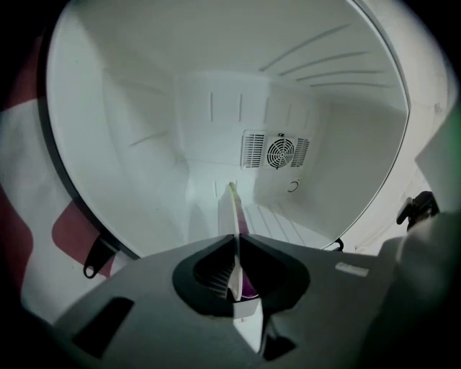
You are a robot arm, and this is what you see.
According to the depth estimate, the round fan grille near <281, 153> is 29.0 cm from the camera.
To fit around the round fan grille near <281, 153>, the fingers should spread 8.9 cm.
